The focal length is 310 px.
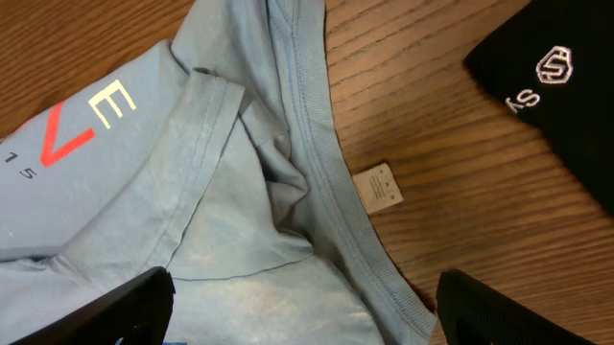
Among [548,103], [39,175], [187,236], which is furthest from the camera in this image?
[39,175]

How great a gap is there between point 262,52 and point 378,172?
10.4cm

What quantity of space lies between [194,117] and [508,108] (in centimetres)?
17.3

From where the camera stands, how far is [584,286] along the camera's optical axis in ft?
0.59

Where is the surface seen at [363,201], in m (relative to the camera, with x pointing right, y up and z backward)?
(0.038, -0.020, -0.199)

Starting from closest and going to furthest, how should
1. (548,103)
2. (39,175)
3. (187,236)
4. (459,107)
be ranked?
(548,103)
(459,107)
(187,236)
(39,175)

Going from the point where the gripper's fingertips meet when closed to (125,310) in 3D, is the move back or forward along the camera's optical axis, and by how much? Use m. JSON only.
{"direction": "back", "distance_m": 0.024}

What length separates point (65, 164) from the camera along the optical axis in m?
0.24

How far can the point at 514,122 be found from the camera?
17.2cm

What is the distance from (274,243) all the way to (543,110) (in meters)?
0.16

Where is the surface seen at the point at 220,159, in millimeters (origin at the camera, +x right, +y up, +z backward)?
(-48, 7, -180)

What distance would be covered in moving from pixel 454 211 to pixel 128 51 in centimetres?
24.1

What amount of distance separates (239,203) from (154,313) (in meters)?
0.10

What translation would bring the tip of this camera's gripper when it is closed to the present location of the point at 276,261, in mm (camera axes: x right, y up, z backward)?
(-16, -19, -92)

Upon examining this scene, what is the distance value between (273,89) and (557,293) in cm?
21.2

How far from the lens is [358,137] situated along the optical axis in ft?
0.63

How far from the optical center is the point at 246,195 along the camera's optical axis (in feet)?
0.59

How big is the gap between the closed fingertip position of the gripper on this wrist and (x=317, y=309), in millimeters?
132

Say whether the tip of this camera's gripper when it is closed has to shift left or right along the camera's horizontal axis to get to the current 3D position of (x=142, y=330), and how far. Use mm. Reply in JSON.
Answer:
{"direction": "left", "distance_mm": 42}

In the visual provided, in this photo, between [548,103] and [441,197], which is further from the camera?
[441,197]

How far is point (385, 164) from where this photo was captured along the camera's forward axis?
0.629 feet

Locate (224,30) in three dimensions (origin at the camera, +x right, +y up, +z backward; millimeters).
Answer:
(-51, 90, -197)

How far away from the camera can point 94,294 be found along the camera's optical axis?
0.25 meters

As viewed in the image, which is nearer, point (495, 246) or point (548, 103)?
point (548, 103)

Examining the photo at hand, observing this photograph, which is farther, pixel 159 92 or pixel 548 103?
pixel 159 92

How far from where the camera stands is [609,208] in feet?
0.54

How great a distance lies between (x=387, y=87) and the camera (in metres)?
0.18
